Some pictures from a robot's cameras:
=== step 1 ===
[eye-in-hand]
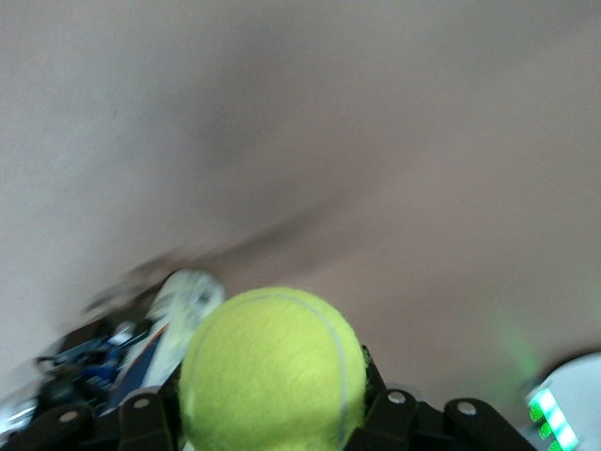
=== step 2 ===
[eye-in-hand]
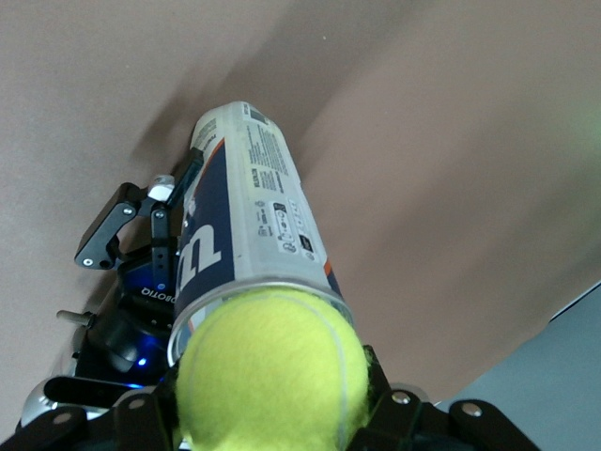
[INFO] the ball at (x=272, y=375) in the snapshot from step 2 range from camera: 11.0 cm
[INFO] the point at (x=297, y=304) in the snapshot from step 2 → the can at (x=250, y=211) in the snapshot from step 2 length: 5.7 cm
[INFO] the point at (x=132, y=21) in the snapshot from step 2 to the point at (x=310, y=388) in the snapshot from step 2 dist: 25.6 cm
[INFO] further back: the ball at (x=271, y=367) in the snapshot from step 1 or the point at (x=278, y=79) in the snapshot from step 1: the point at (x=278, y=79) in the snapshot from step 1
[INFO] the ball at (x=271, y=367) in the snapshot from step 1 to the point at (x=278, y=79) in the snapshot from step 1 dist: 22.9 cm
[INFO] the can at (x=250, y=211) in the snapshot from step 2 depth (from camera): 16.8 cm
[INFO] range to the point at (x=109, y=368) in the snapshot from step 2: 25.4 cm
